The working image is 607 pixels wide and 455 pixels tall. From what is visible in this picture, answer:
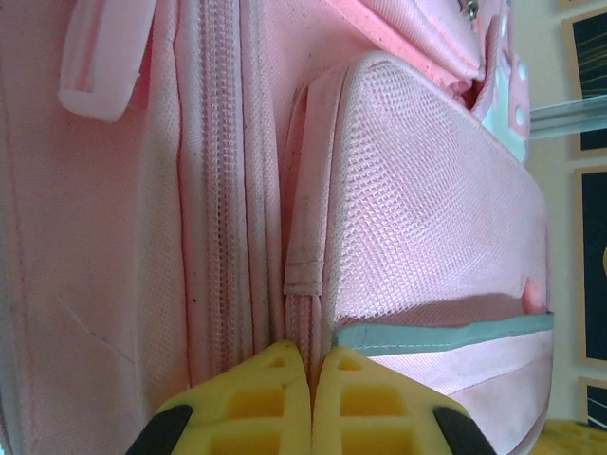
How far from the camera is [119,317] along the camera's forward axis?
111 mm

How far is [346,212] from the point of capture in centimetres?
9.9

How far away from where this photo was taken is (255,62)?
9.2 centimetres

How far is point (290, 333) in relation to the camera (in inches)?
3.70

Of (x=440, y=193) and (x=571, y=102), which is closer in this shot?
(x=440, y=193)

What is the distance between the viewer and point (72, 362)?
0.358ft

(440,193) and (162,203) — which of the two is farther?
(440,193)

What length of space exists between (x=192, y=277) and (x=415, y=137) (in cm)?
8.5

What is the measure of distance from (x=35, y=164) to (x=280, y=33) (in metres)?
0.081

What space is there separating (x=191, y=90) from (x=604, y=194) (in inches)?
29.90

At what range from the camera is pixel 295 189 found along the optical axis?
10.5 cm

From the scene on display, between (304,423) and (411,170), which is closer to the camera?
(304,423)

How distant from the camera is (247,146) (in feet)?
0.302

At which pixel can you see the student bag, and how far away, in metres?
(427, 190), 0.134 metres

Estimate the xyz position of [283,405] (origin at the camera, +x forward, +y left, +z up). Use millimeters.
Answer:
(67, 3, -31)

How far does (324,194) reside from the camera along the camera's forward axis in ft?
0.322

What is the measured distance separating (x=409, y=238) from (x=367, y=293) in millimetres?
29

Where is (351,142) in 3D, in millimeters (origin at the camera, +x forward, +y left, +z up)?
(101, -13, 23)
